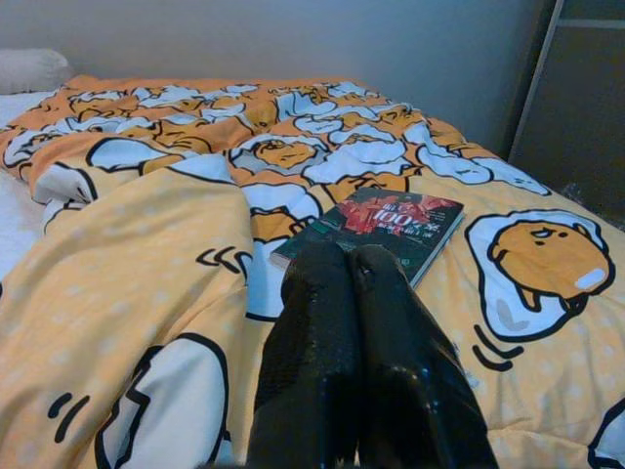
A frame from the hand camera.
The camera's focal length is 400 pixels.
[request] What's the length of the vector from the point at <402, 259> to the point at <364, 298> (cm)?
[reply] 31.6 cm
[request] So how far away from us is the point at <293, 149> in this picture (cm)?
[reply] 68.7 cm
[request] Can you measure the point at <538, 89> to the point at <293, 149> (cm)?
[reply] 108.3 cm
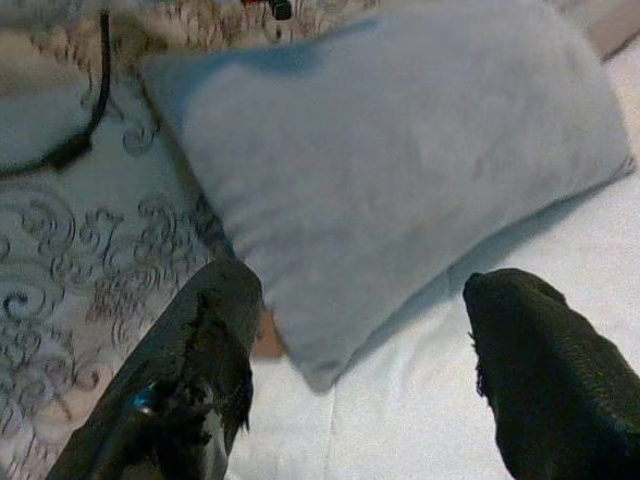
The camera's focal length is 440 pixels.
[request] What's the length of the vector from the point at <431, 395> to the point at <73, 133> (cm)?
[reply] 28.1 cm
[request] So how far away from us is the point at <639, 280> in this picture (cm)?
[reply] 32.6 cm
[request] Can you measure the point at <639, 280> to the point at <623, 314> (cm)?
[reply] 4.1 cm
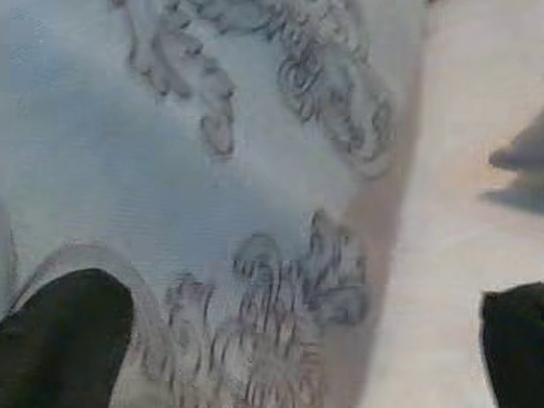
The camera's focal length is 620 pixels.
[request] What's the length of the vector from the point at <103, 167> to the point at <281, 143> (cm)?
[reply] 12.5 cm
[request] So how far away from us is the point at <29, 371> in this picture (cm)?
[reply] 6.7 cm
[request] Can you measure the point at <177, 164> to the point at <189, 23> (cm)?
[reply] 6.8 cm
